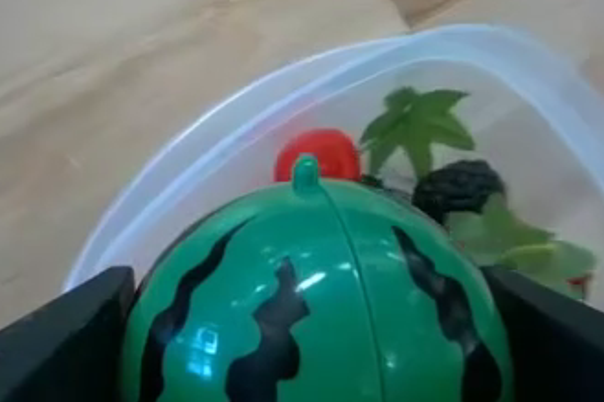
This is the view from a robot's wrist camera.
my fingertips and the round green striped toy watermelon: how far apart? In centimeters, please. 3.7
